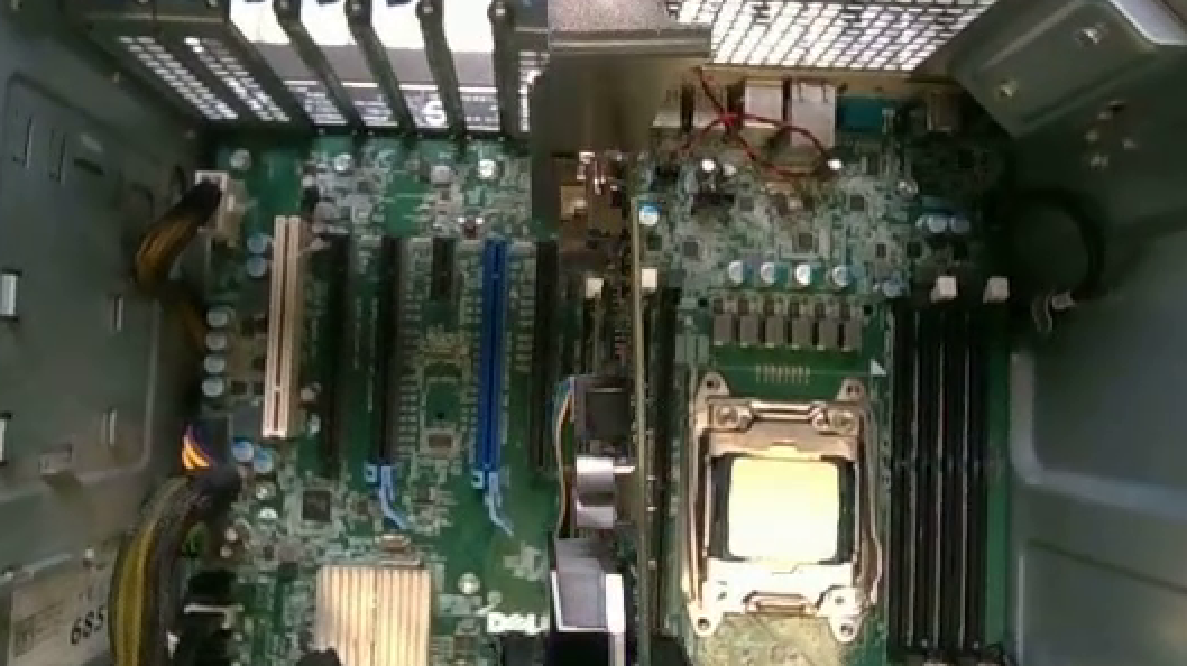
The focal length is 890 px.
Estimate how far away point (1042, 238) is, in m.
0.331
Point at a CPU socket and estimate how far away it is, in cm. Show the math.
Pixel: (779, 530)
Endpoints: (777, 612), (787, 401)
Size in the image = sqrt((787 - 777)^2 + (612 - 401)^2) = 211 px
True size ≈ 8.2 cm
Distance = focal length * true size / size in the image = 890 * 8.2 / 211 = 34.6 cm
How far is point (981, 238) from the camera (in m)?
0.354
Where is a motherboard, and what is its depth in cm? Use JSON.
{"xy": [380, 411], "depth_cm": 34.9}
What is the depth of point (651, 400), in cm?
35.0
